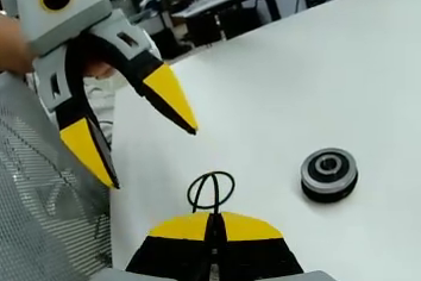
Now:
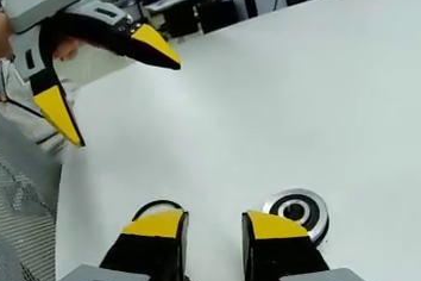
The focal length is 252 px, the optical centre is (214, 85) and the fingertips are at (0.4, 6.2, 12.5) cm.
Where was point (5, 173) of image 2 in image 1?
[50, 169]
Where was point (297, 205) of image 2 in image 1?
[331, 159]
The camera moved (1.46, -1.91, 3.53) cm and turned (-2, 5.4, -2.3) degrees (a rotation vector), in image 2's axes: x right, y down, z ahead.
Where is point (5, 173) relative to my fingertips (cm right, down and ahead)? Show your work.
Same point in image 1: (50, 169)
Lens distortion: too large to triangulate
Depth by eye ~ 18.2 cm
Right of the camera ~ -21.6 cm
Down from the camera ~ 9.1 cm
Offset = (right, down, depth) - fingertips = (-21.6, 9.1, 18.2) - (0.4, 6.2, 12.5) = (-22.0, 2.9, 5.7) cm
If I closed now, would that point be between the fingertips? no
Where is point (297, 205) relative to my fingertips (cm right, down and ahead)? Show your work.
Same point in image 1: (331, 159)
Lens distortion: too large to triangulate
Depth by eye ~ 13.5 cm
Right of the camera ~ 5.1 cm
Down from the camera ~ 7.3 cm
Offset = (right, down, depth) - fingertips = (5.1, 7.3, 13.5) - (0.4, 6.2, 12.5) = (4.7, 1.1, 1.0) cm
If I closed now, would that point be between the fingertips? maybe
